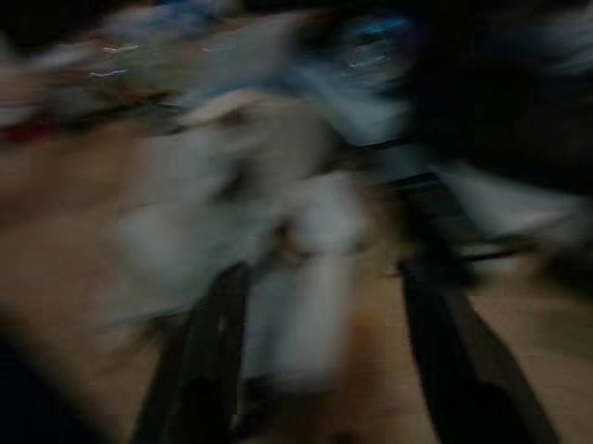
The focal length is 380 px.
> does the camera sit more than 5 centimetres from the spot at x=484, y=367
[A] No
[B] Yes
[B]
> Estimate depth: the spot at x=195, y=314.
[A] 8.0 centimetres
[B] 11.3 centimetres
[A]
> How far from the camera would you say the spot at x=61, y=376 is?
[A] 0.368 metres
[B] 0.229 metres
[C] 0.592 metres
[B]
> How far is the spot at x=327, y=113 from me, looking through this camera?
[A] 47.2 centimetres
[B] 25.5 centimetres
[B]
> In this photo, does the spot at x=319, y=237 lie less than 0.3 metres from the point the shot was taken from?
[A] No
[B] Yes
[B]
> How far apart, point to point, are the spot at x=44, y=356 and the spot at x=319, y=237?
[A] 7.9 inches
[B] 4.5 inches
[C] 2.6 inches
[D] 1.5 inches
[A]
